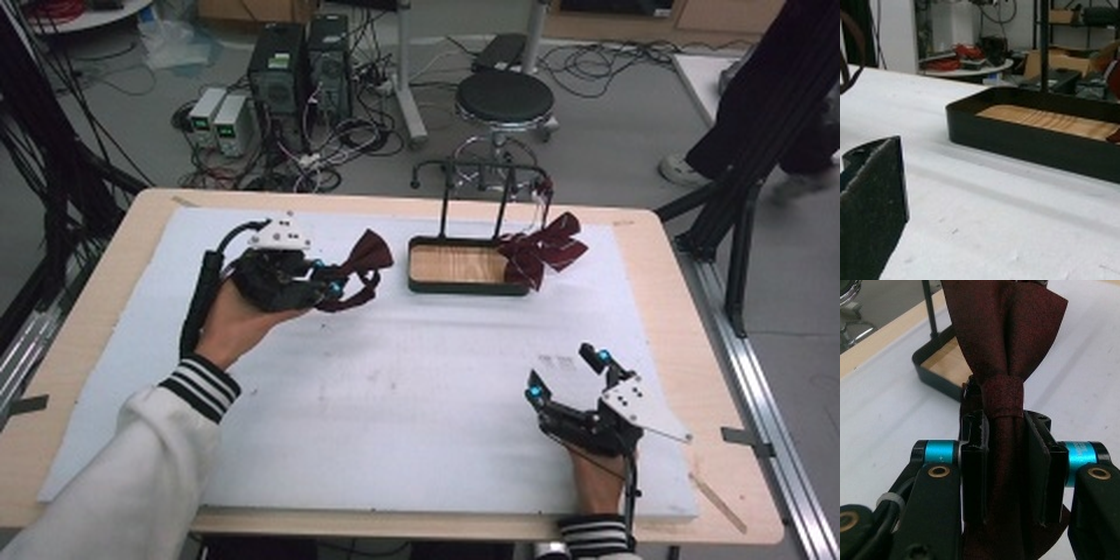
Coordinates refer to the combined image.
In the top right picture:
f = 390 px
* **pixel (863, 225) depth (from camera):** 8 cm
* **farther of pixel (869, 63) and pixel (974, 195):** pixel (869, 63)
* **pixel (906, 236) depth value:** 23 cm
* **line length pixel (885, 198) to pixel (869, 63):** 148 cm
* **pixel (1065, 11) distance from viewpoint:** 302 cm
